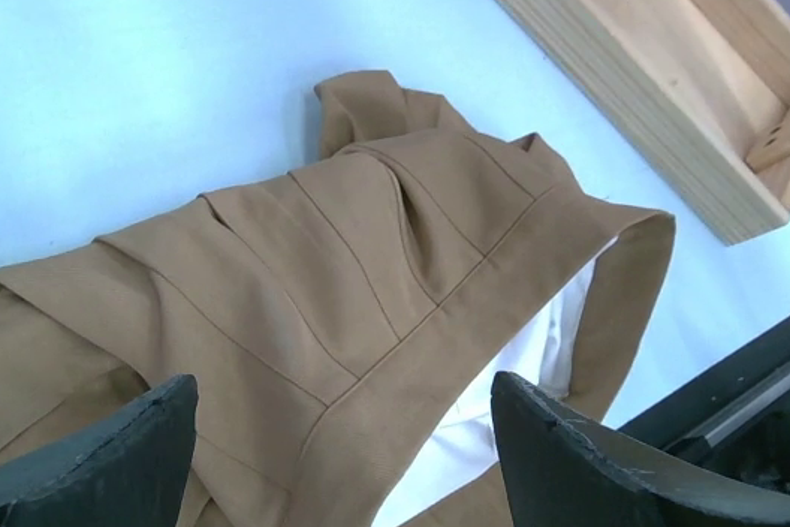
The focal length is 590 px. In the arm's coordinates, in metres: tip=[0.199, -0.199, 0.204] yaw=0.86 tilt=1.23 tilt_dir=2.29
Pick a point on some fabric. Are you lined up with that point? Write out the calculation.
Fabric: at (334, 297)
Spot straight below the gripper: (255, 434)
Gap right in the picture ≈ 0.038 m
Gap up in the picture ≈ 0.068 m
Picture right, in the arm's axes = (cos(yaw), sin(yaw)) = (cos(0.86), sin(0.86)) = (0.652, 0.758)
Picture up, in the arm's axes = (-sin(yaw), cos(yaw)) = (-0.758, 0.652)
Move = gap right × picture right + gap up × picture up = 0.038 × (0.652, 0.758) + 0.068 × (-0.758, 0.652) = (-0.027, 0.073) m
Target = tip + move = (0.199, -0.199) + (-0.027, 0.073) = (0.172, -0.126) m
Length of the move = √((-0.027)² + 0.073²) = 0.078 m
Lined up (within 0.02 m)? 0.078 ≥ 0.02, so no
